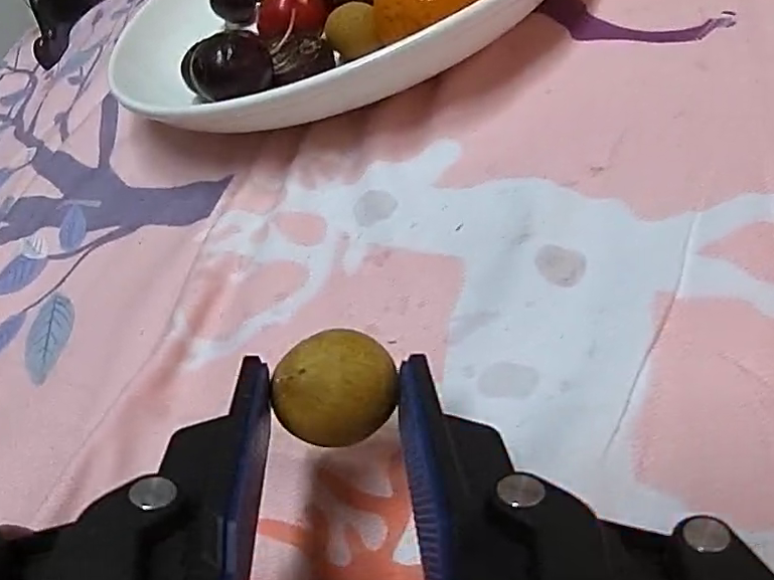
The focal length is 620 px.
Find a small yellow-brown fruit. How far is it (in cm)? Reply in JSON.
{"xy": [335, 388], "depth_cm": 11.6}
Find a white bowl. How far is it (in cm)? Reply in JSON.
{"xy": [248, 112], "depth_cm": 21.5}
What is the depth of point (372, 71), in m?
0.201
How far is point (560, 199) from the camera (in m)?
0.175
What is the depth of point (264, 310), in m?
0.193
